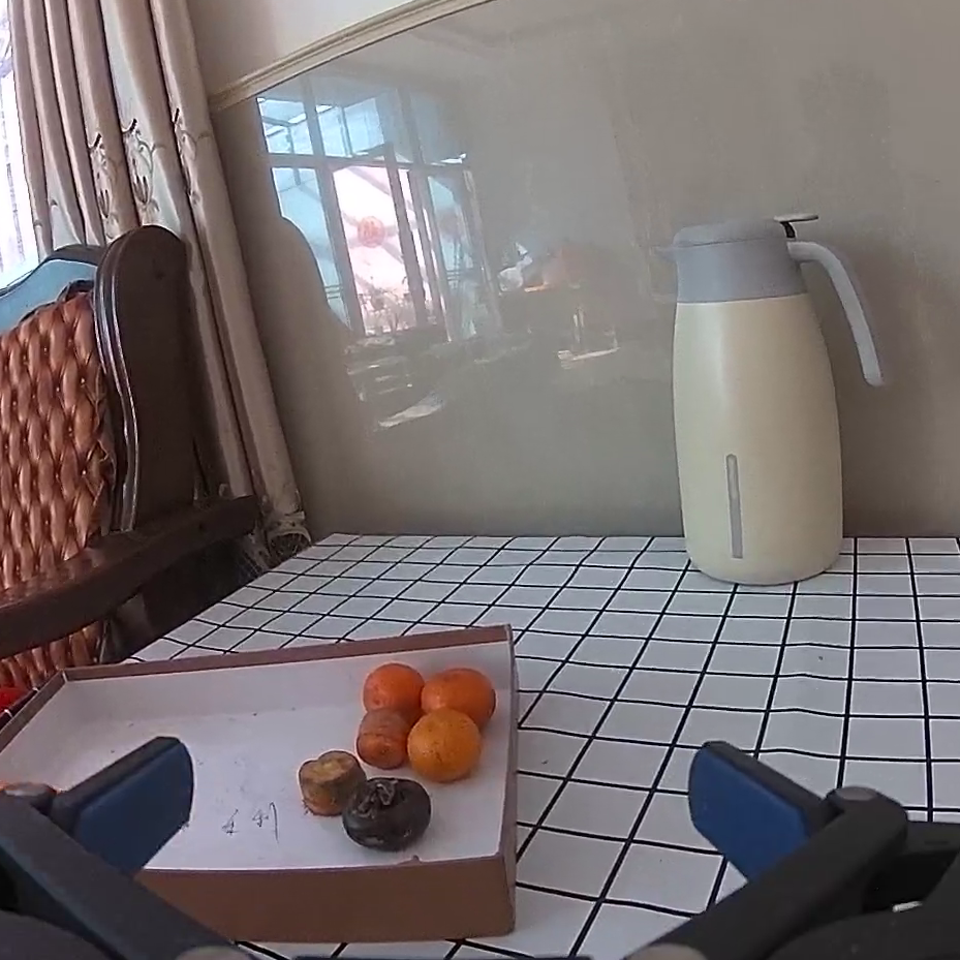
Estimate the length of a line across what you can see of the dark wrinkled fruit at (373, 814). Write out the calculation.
Real size ≈ 4.3 cm
Endpoints: (342, 814), (430, 814)
Size in the image = 430 - 342 = 88 px
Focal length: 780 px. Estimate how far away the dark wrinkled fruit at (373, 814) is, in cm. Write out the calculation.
Depth = focal length × real size / size in the image = 780 × 4.3 / 88 = 38.1 cm
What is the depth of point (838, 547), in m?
0.568
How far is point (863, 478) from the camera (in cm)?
61.8
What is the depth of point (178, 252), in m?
0.826
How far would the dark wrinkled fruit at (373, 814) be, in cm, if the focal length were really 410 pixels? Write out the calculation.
Depth = focal length × real size / size in the image = 410 × 4.3 / 88 = 20.0 cm
